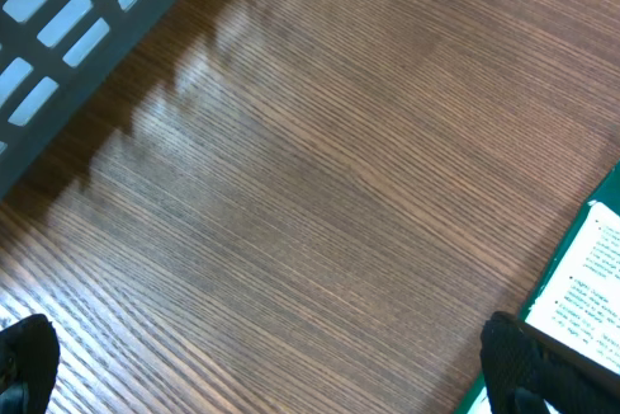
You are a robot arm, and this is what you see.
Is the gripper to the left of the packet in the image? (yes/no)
Yes

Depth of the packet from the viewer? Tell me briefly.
0.203 metres from the camera.

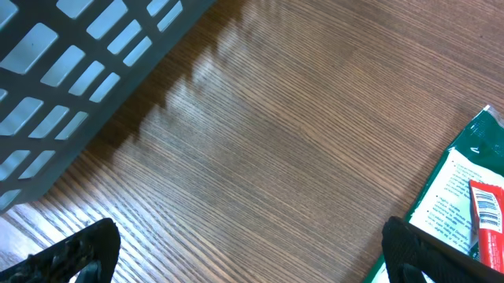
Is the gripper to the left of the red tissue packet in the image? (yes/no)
Yes

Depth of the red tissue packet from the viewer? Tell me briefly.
0.196 metres from the camera.

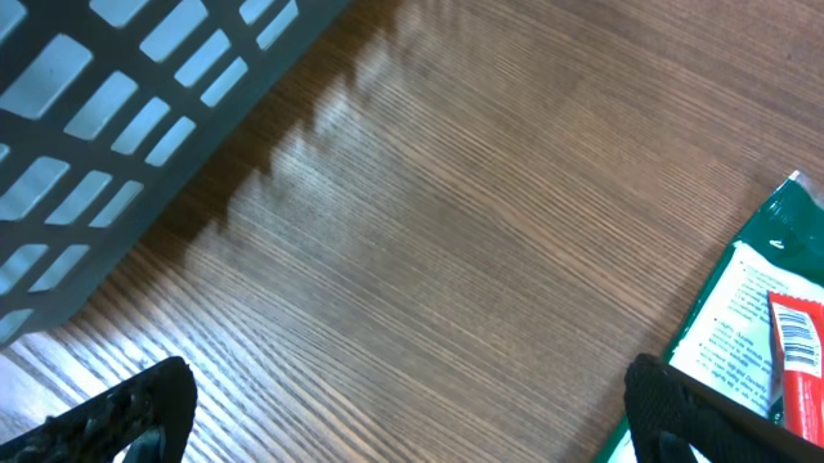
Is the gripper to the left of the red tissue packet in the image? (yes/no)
Yes

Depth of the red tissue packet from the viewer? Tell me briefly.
0.201 metres from the camera.

